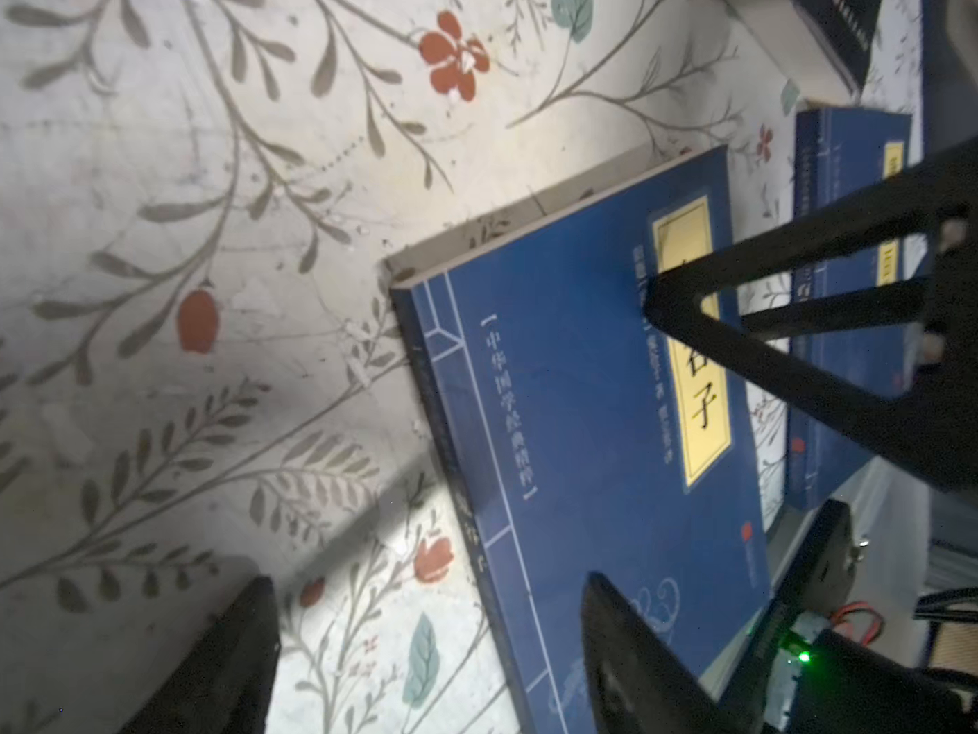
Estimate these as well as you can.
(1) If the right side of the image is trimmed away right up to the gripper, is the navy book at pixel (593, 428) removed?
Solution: Yes
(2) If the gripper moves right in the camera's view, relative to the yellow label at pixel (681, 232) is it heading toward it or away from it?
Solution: Toward it
